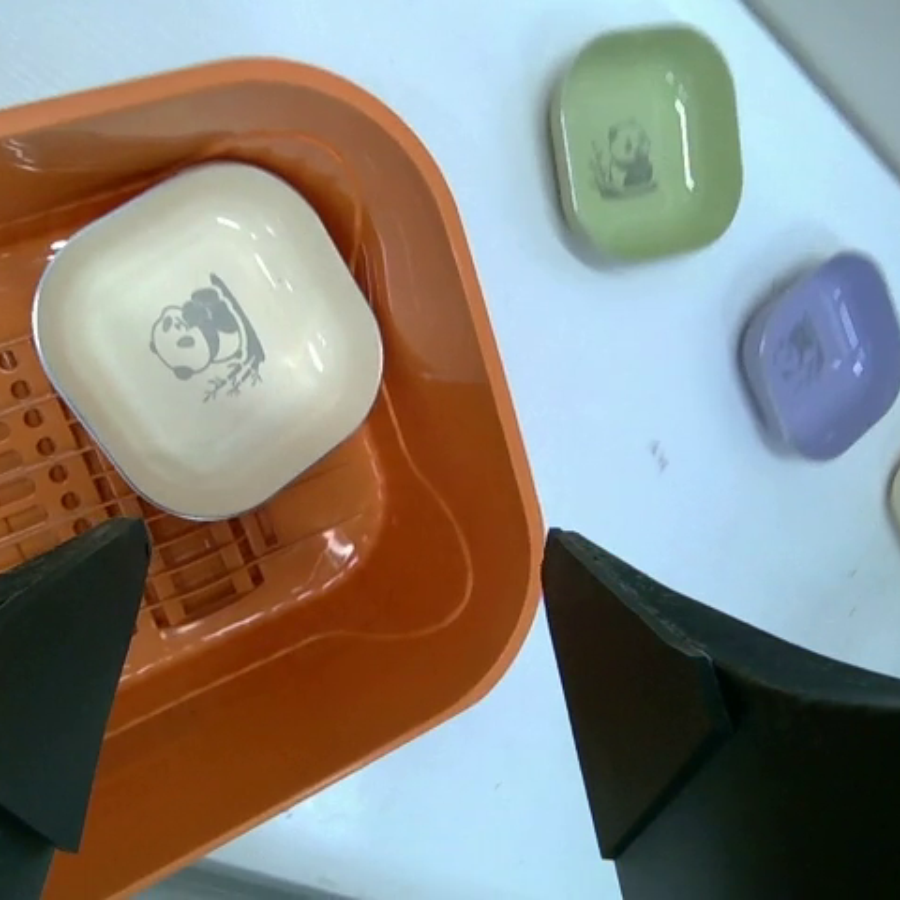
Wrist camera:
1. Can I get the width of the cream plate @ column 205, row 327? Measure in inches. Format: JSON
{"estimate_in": 5.5}
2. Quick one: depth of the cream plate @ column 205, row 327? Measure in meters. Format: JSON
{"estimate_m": 0.349}
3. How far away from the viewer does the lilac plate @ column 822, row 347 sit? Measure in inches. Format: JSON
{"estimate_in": 23.6}
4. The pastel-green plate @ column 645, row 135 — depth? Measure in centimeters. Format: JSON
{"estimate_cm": 50.8}
